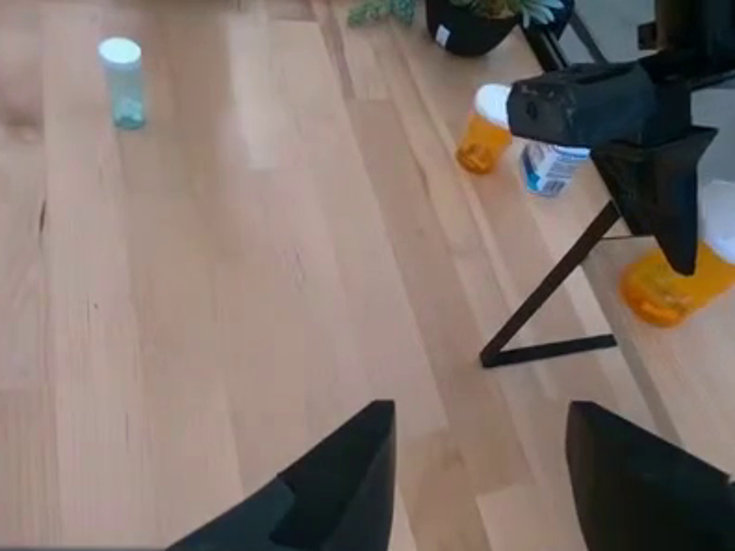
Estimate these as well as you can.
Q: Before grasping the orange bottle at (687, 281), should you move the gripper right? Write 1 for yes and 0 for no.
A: 1
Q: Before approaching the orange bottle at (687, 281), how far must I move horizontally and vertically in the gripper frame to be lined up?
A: Right by 4.6 inches and down by 1.0 inches.
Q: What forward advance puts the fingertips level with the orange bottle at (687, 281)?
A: Approx. 7.2 inches.
